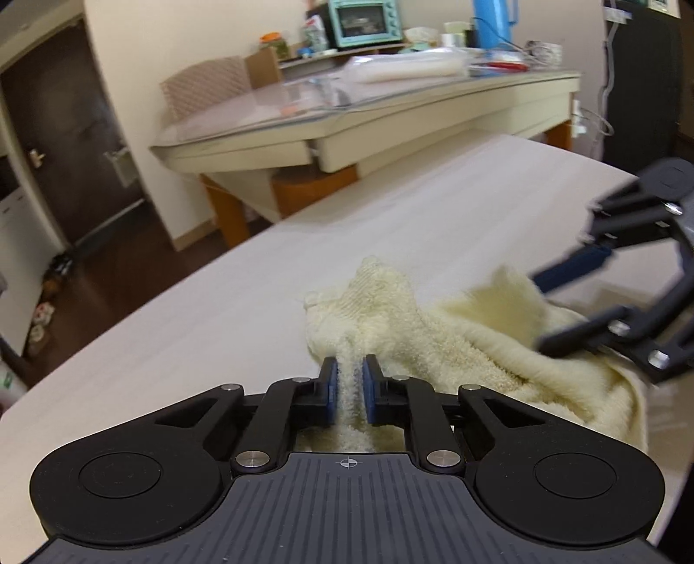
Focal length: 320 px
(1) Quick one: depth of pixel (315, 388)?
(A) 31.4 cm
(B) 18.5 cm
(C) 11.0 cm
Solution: C
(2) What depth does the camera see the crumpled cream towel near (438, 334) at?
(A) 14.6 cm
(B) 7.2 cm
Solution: A
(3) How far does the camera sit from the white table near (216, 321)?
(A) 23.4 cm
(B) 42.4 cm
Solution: A
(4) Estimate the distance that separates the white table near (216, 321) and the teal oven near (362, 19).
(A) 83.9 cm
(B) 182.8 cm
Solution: B
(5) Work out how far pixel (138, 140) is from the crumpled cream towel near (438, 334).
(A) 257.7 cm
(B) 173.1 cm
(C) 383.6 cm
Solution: B
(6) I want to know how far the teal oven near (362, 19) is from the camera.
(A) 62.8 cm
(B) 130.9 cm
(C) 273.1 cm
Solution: B
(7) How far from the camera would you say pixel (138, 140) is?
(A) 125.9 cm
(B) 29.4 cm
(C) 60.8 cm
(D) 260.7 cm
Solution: A
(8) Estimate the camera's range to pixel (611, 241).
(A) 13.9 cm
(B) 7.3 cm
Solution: A
